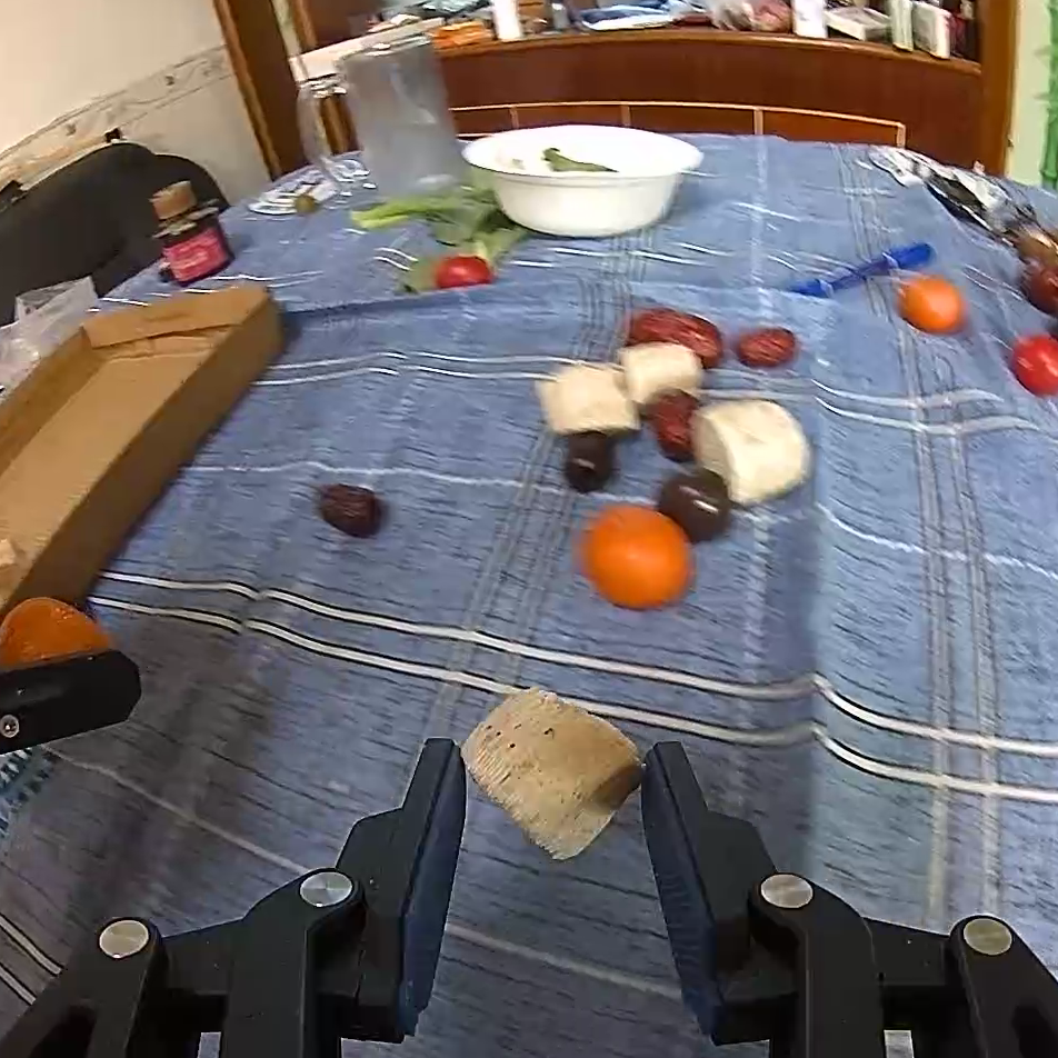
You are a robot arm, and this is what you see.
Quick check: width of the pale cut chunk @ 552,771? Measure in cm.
Close to 3 cm.
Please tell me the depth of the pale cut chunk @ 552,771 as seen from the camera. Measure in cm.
Around 11 cm.
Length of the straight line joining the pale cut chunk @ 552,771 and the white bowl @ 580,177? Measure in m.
About 0.35 m apart.
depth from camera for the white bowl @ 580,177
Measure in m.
0.34 m.
